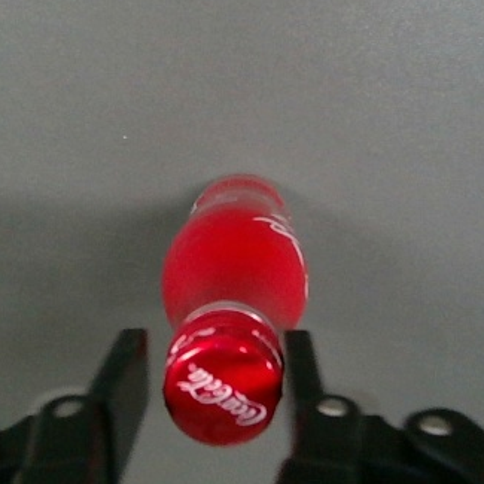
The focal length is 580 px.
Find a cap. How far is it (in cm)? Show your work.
Pixel: (225, 362)
Endpoints: (223, 309), (223, 444)
Span in the image = 444 - 309 = 135 px
Actual span ≈ 3.1 cm
Depth = focal length · actual span / span in the image = 580 · 3.1 / 135 = 13.3 cm
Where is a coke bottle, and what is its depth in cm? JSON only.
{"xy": [234, 267], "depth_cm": 17.7}
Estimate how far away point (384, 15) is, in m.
0.299
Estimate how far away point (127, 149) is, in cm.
30.5
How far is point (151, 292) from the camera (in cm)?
31.4
